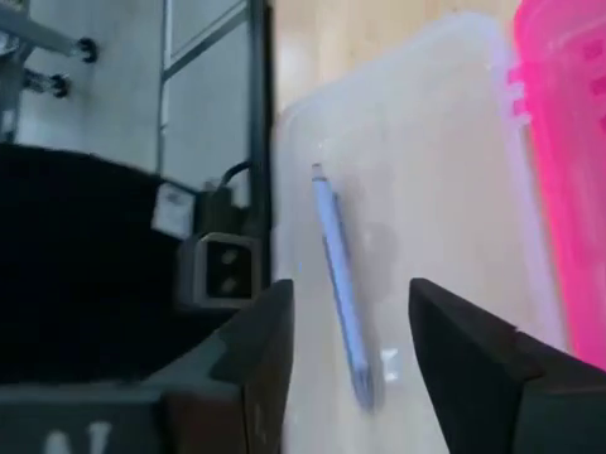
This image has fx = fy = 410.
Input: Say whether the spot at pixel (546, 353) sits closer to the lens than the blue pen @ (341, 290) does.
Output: Yes
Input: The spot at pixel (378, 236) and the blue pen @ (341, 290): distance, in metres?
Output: 0.037
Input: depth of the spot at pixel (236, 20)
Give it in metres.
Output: 0.361
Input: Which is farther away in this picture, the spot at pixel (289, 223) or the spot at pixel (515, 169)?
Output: spot at pixel (289, 223)
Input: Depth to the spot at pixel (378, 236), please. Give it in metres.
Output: 0.231
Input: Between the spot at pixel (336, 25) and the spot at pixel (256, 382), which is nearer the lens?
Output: spot at pixel (256, 382)
